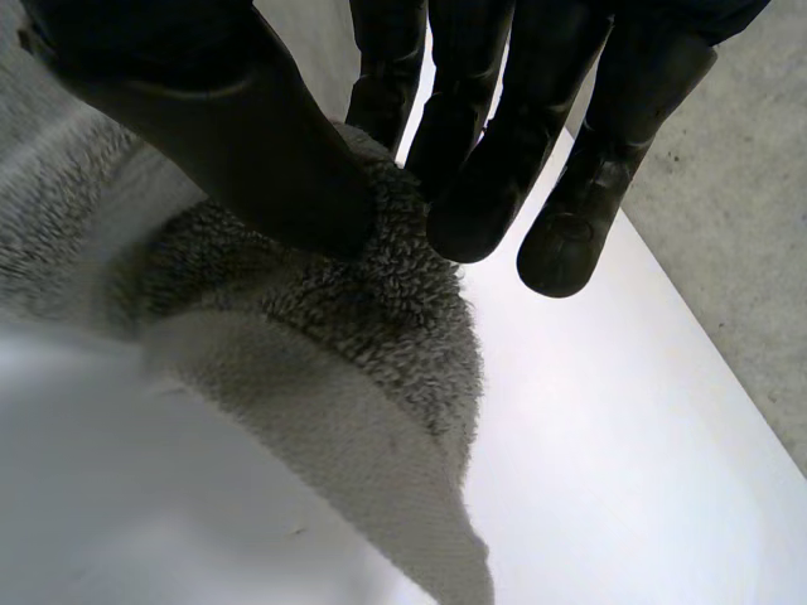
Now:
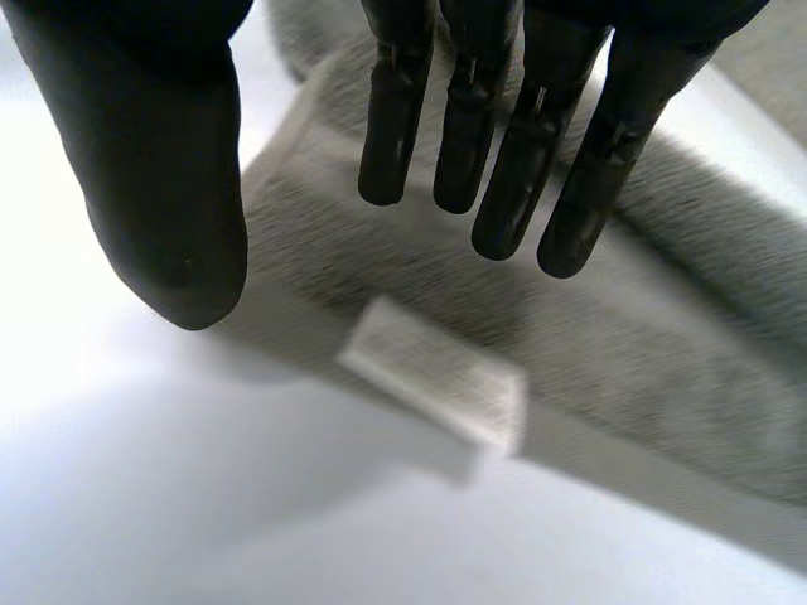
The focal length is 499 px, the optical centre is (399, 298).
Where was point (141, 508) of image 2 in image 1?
out of view
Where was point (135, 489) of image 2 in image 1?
out of view
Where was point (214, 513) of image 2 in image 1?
out of view
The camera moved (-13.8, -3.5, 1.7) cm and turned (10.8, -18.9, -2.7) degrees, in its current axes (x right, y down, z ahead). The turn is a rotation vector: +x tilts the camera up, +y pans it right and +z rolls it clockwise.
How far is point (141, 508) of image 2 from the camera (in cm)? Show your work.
Match in image 1: out of view, so can't triangulate
Estimated depth ≈ 15.6 cm
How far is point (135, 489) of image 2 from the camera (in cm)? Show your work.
Match in image 1: out of view, so can't triangulate
Estimated depth ≈ 15.8 cm
